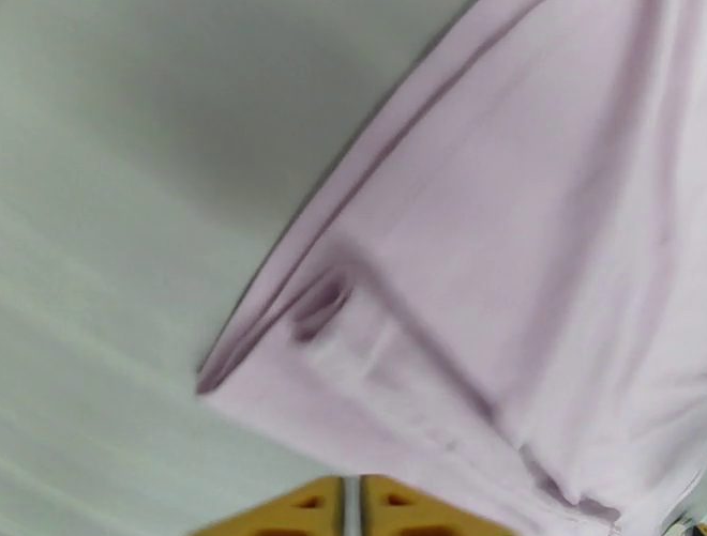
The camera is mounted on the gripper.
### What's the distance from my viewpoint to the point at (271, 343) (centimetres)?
The point at (271, 343) sits about 14.9 cm away.

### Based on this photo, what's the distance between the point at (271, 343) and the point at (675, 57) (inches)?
It's about 9.0 in.

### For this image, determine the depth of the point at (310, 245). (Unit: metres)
Approximately 0.142 m.

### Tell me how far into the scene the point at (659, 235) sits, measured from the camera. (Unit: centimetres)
Around 18.5 cm.

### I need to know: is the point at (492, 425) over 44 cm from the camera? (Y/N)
N

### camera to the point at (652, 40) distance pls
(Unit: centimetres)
It's roughly 15.0 cm from the lens.

